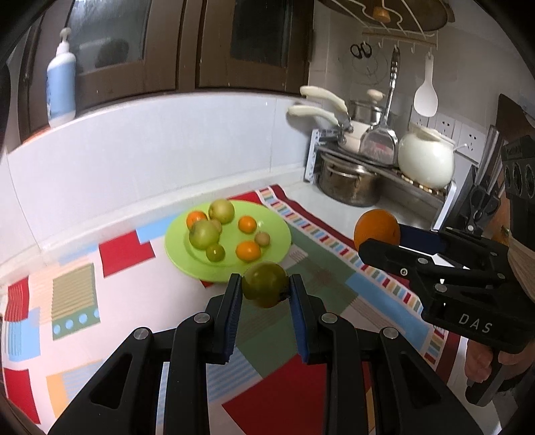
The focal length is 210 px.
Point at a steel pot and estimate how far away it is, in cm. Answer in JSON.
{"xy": [348, 183], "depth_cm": 48.5}
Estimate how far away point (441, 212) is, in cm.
31.9
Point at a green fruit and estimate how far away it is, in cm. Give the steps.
Pixel: (203, 233)
Edges: (189, 241), (215, 227)
Apparent size = √((215 − 189)² + (241 − 227)²) = 30 px
Physical size ≈ 4.8 cm
Depth = focal length × physical size / apparent size = 210 × 4.8 / 30 = 33.6 cm
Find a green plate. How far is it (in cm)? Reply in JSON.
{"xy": [192, 260], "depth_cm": 30.2}
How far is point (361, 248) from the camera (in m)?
0.130
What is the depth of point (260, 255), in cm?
31.9
